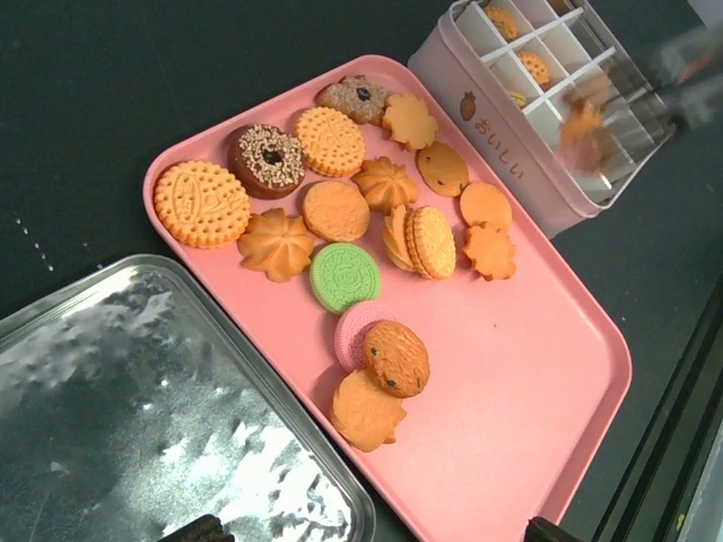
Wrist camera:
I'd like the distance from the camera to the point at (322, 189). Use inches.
11.7 inches
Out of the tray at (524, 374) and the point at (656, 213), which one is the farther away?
The point at (656, 213)
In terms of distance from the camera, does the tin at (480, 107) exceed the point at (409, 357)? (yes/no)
Yes
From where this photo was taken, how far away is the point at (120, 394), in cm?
22.2 centimeters
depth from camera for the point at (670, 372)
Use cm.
39.5 centimeters
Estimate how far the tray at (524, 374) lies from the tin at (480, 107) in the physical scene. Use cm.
18.7 centimeters
